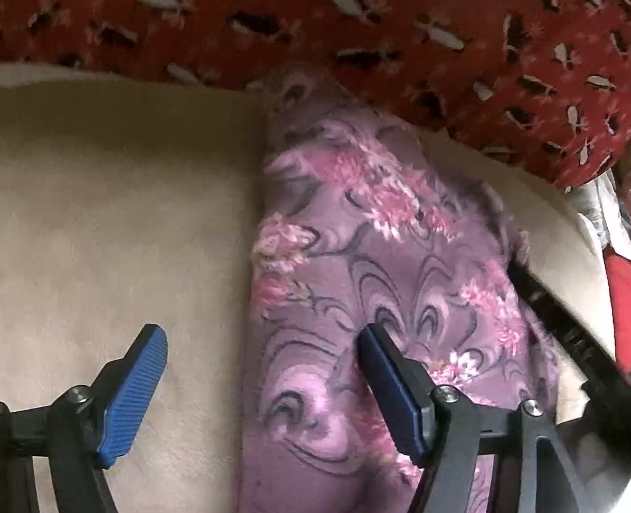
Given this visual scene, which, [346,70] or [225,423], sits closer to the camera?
[225,423]

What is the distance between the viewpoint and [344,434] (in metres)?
0.105

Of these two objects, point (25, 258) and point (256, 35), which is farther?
point (256, 35)

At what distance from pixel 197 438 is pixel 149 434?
0.069 ft

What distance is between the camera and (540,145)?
294mm

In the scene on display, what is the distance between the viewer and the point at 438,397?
8.0 cm

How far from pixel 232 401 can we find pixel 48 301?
9.9 centimetres

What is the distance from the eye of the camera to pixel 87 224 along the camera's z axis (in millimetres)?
131

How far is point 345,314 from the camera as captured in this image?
0.118m

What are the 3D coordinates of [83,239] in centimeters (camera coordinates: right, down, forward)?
(-11.2, -0.7, 12.8)

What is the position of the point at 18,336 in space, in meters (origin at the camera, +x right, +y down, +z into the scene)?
(-0.135, 0.040, 0.099)

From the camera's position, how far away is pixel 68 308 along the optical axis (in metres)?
0.115

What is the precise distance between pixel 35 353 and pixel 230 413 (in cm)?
9.6

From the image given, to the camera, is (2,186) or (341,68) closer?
(2,186)

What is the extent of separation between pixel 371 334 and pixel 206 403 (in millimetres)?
77

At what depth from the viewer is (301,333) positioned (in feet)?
0.365

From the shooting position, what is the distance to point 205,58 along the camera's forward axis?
22.3cm

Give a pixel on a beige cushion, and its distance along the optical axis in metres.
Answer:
(56, 225), 0.124 metres
